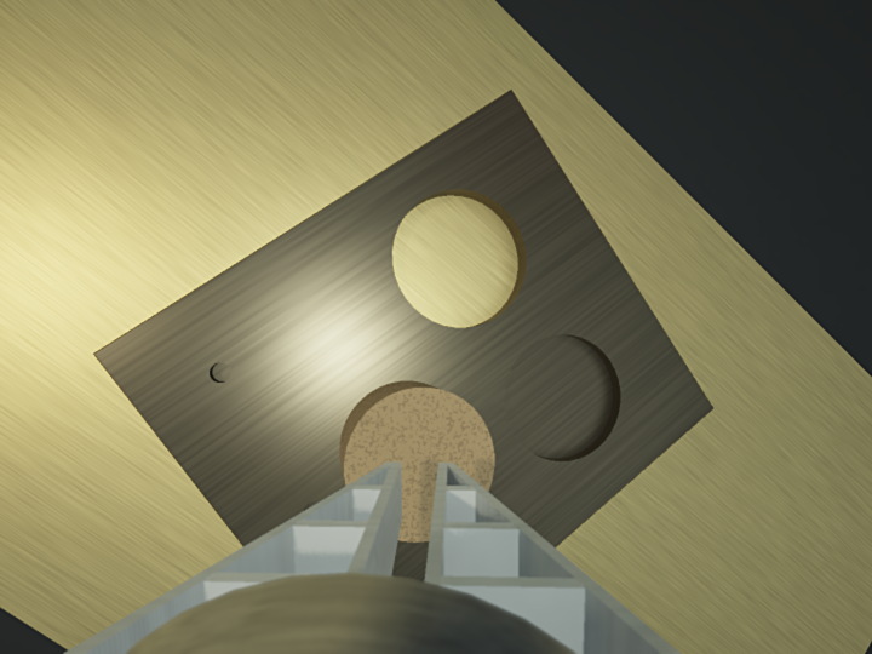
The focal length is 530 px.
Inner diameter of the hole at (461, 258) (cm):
5.2 centimeters
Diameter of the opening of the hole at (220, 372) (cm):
0.7 centimeters
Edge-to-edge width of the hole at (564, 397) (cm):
4.9 centimeters
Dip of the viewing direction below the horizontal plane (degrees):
77°
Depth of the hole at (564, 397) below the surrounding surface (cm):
0.6 centimeters
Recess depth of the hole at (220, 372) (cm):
0.5 centimeters
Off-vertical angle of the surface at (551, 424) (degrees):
90°
